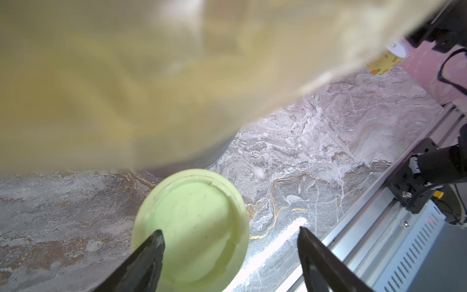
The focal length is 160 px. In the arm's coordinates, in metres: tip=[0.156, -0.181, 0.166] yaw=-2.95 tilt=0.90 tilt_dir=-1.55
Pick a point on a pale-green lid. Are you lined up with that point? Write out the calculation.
Pale-green lid: pixel (196, 214)
Where the gripper would land if it went straight down: (221, 232)
Error right in the image ≈ -0.020 m
Error up in the image ≈ 0.012 m
Image right, in the arm's axes = (cos(yaw), sin(yaw)) = (cos(-2.95), sin(-2.95)) = (-0.982, -0.190)
Image up, in the arm's axes = (-sin(yaw), cos(yaw)) = (0.190, -0.982)
Move = error right × image right + error up × image up = -0.020 × (-0.982, -0.190) + 0.012 × (0.190, -0.982) = (0.022, -0.008) m
New position = tip + move = (0.156, -0.181) + (0.022, -0.008) = (0.178, -0.189) m
Distance to move = √(0.022² + (-0.008)²) = 0.023 m
Lined up (within 0.02 m)? 0.023 ≥ 0.02, so no
